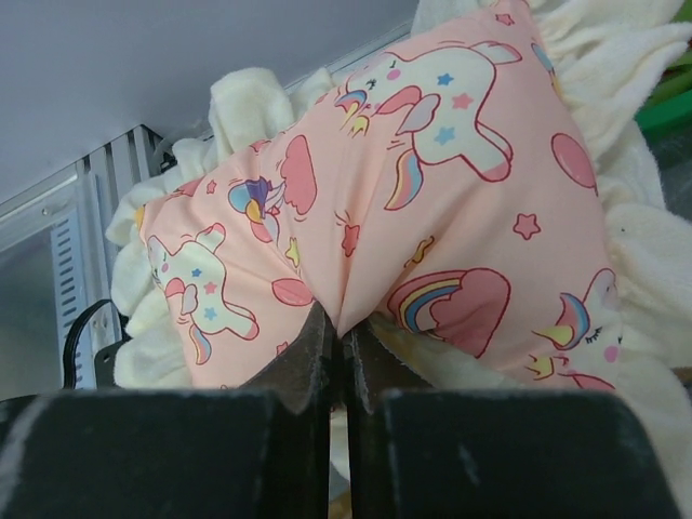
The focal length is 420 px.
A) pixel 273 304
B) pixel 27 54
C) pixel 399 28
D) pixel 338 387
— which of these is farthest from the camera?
pixel 399 28

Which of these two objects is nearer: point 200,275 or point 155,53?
point 200,275

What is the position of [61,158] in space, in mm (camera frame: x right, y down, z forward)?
(-301, -108, 444)

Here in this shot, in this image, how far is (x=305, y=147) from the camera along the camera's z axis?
0.138 m

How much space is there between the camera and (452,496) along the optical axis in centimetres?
2.9

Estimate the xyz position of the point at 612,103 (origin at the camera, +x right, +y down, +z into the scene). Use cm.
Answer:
(9.3, -5.4, 14.5)

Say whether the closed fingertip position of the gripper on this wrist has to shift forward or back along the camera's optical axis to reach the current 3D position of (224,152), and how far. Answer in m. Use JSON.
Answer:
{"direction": "forward", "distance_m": 0.044}

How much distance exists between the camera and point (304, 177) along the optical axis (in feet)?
0.442

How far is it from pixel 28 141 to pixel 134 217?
306 millimetres

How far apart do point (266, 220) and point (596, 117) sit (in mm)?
121

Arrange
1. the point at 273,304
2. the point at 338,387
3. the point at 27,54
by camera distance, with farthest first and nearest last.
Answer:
the point at 27,54
the point at 273,304
the point at 338,387

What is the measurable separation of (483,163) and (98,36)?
0.366 m

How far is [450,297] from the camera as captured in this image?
11.5cm

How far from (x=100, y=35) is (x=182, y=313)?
30.0cm

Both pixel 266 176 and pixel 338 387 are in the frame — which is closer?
pixel 338 387

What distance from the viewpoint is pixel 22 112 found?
38.4 cm

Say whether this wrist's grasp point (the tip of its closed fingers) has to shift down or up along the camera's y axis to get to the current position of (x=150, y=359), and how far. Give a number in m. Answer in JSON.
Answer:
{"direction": "down", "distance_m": 0.026}

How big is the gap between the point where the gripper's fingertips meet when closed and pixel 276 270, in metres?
0.026

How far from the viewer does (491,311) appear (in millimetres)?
116

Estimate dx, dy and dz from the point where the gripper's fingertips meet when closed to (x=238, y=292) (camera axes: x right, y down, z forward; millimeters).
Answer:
(-37, -6, 9)

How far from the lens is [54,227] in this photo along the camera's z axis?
0.437 m

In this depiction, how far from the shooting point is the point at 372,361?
9.3 cm

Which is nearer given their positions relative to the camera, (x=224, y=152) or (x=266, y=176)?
(x=266, y=176)

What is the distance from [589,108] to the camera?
0.146m

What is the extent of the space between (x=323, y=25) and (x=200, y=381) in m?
0.354

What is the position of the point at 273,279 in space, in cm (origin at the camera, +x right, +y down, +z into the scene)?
(-2.5, 0.7, 15.2)

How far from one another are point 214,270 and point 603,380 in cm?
13.7
